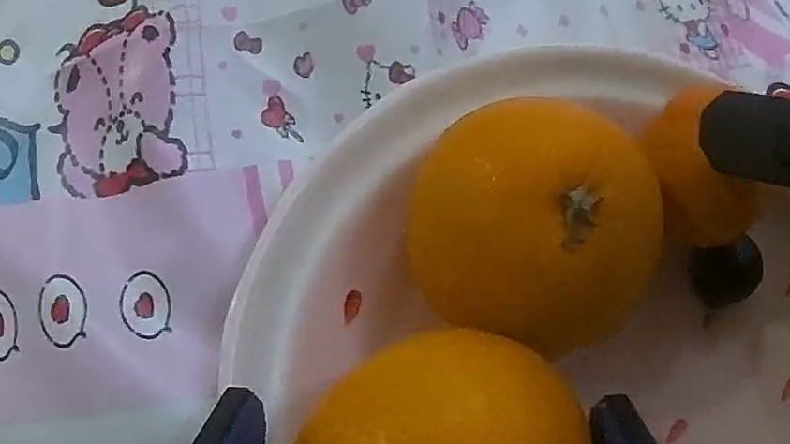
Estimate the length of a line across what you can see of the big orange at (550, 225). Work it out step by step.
Actual size ~ 6.1 cm
Edges: (410, 179), (659, 262)
Size in pixels = sqrt((659 - 410)**2 + (262 - 179)**2) = 262 px
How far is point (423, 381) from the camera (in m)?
0.099
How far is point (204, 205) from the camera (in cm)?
14.8
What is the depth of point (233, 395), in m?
0.109
